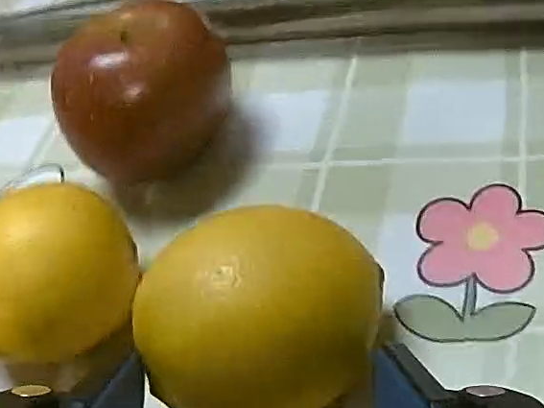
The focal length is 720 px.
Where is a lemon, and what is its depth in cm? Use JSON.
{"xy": [254, 318], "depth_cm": 12.9}
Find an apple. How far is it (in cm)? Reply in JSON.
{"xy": [143, 80], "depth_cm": 23.3}
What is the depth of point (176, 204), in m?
0.256
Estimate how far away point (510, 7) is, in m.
0.242
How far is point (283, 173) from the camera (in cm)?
25.0
